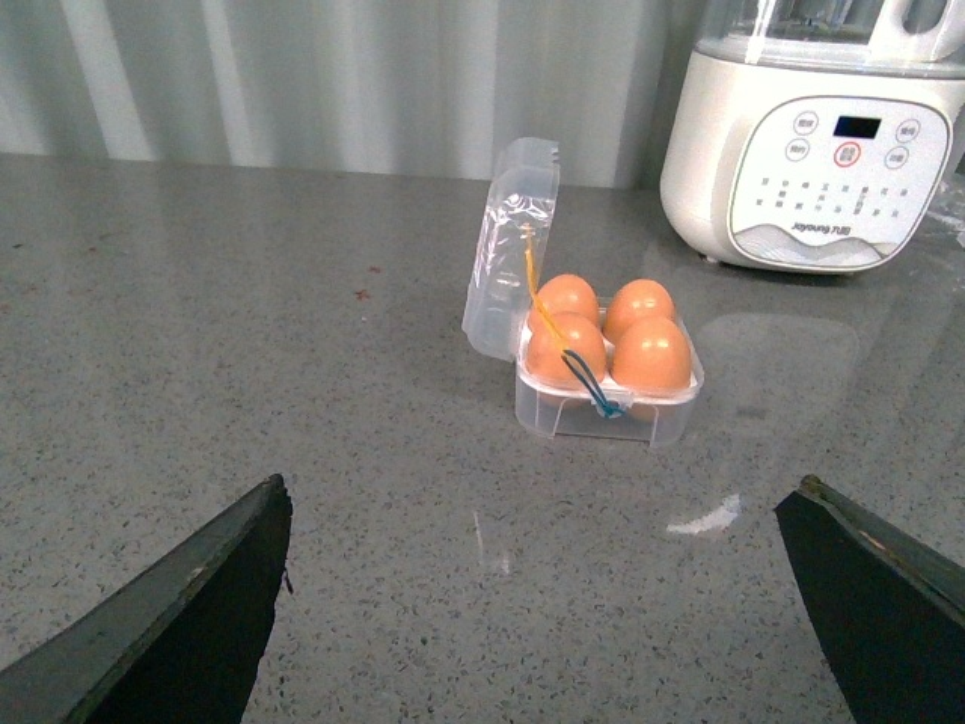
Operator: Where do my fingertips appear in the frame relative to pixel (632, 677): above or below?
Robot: In the frame, the fingertips are above pixel (632, 677).
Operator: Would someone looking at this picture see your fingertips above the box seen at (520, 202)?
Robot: No.
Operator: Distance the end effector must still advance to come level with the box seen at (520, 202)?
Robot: Still 19.3 cm.
